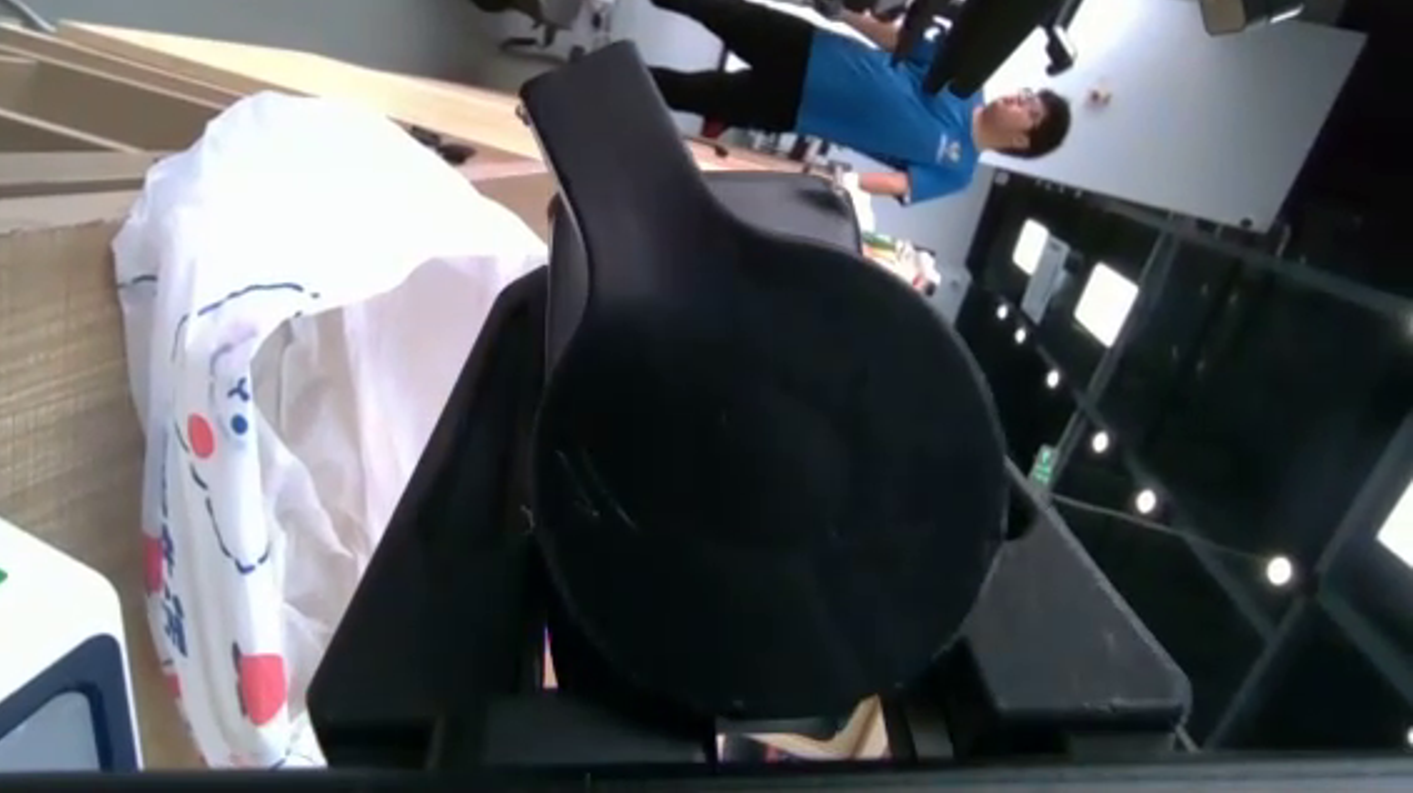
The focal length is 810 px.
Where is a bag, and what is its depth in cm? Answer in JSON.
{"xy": [316, 253], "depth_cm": 26.8}
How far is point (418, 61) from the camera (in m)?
1.81
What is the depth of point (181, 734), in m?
0.37
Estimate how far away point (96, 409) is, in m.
0.28
